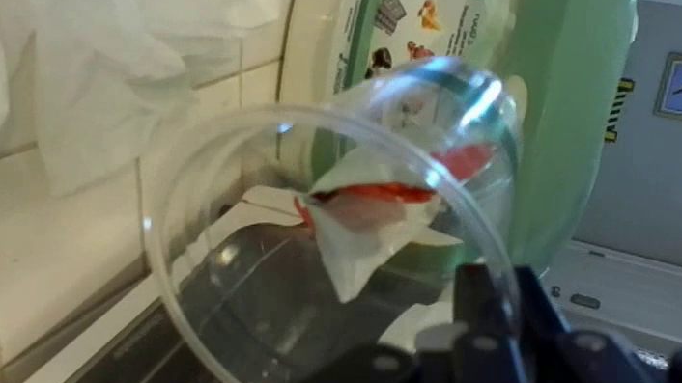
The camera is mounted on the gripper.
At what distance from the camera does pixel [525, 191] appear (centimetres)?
47.3 centimeters
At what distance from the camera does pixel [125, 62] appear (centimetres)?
35.6 centimeters
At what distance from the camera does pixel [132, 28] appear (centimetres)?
35.5 centimeters
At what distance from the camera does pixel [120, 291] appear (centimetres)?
45.3 centimeters
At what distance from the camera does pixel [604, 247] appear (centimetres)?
544.9 centimeters
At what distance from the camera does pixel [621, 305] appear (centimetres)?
487.6 centimeters
